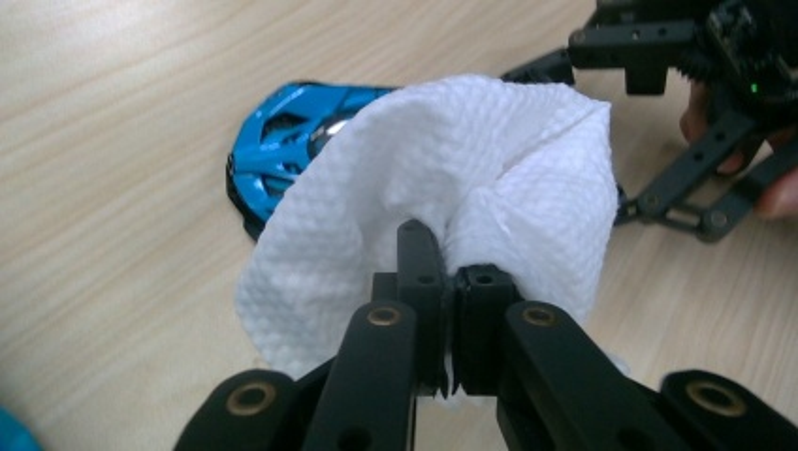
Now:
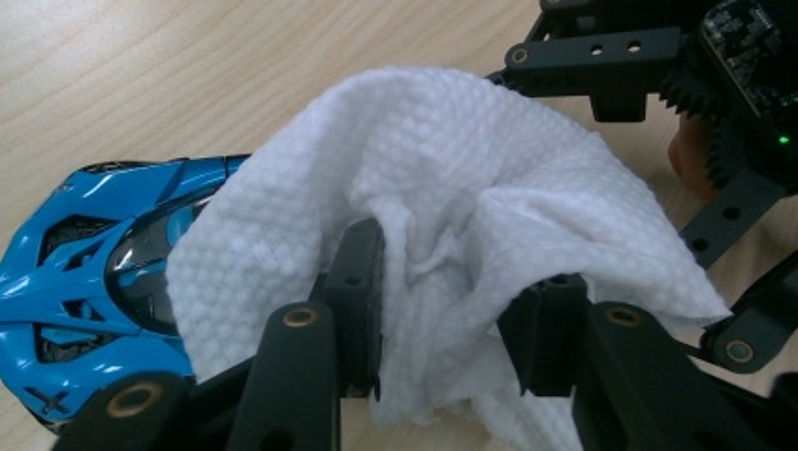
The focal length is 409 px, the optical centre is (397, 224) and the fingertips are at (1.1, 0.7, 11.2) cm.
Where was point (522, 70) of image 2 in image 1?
[579, 48]
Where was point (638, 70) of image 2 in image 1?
[663, 50]
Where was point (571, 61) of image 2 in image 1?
[615, 42]
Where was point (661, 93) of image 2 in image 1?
[678, 65]
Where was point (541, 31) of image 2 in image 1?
[594, 21]
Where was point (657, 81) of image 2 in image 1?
[676, 57]
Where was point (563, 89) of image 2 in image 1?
[607, 62]
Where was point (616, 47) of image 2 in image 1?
[648, 33]
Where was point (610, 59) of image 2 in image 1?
[644, 41]
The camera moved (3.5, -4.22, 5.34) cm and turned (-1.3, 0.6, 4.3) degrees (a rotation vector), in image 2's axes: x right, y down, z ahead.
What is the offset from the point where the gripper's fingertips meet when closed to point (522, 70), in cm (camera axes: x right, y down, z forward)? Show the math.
Same point in image 1: (579, 48)
Lens distortion: too large to triangulate
Depth ≈ 13.2 cm
Right of the camera = (x − centre x) × depth / focal length = (522 − 397) × 13.2 / 409 = 4.0 cm
Down from the camera = (y − centre y) × depth / focal length = (70 − 224) × 13.2 / 409 = -5.0 cm
Offset = (right, down, depth) − fingertips = (4.0, -5.0, 13.2) − (1.1, 0.7, 11.2) = (2.9, -5.7, 2.0) cm
Between the fingers? no
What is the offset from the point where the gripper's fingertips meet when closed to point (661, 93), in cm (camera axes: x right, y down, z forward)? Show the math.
Same point in image 1: (678, 65)
Lens distortion: small
With the camera's turn undone = (678, 65) rotated by (1.3, -0.6, -4.3) degrees = (661, 35)
Disparity in y = 35 − 93 = -58 px
Pixels from centre = 35 − 224 = -189 px
Depth = (focal length × move down − pixels from centre × move ahead) / disparity = (409 × (-4.22) − (-189) × 5.34) / (-58) = (-1725.98 − (-1009.26)) / (-58) = -716.72 / (-58) = 12.4 cm
Right of the camera = (x − centre x) × depth / focal length = (661 − 397) × 12.4 / 409 = 8.0 cm
Down from the camera = (y − centre y) × depth / focal length = (93 − 224) × 12.4 / 409 = -4.0 cm
Offset = (right, down, depth) − fingertips = (8.0, -4.0, 12.4) − (1.1, 0.7, 11.2) = (6.9, -4.7, 1.2) cm
Between the fingers? no
